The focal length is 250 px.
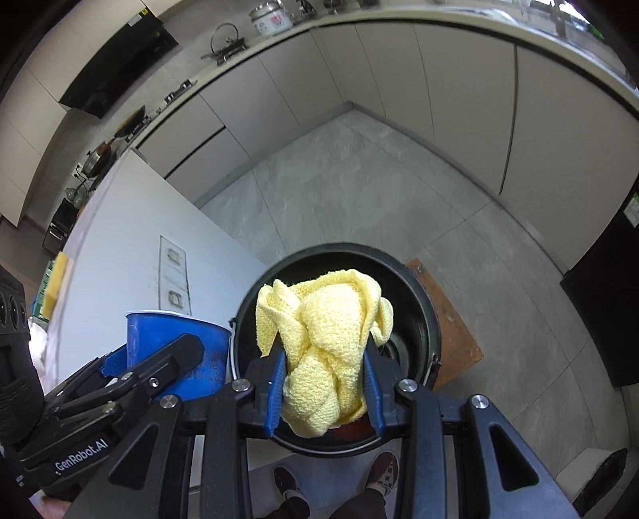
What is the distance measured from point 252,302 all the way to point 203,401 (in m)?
0.234

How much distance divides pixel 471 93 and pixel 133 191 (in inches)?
41.04

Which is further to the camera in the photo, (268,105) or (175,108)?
(268,105)

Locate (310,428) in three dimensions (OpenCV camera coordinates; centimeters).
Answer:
(-0.4, 6.5, 9.0)

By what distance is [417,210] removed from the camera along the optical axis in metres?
1.039

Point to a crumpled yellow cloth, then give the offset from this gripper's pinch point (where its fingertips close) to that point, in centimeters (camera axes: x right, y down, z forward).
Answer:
(324, 339), offset (0.0, -1.0, -3.2)

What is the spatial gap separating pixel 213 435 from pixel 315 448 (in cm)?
19.1

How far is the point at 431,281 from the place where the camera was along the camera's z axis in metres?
0.465

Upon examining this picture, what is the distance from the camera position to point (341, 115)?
1619mm

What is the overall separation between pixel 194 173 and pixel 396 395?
1.895 m

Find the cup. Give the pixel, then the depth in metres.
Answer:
(154, 335), 0.110 metres

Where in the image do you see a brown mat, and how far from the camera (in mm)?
[451, 327], 412 mm

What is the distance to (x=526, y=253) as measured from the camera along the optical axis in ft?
2.472

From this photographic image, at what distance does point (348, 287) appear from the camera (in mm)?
115

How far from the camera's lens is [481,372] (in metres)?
0.675

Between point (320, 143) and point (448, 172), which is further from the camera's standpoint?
point (320, 143)

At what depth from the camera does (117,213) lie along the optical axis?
11.93 inches

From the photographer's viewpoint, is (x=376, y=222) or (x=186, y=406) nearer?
(x=186, y=406)

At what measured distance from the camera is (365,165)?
128.1 cm

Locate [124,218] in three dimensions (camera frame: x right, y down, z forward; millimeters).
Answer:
(-347, -100, 320)
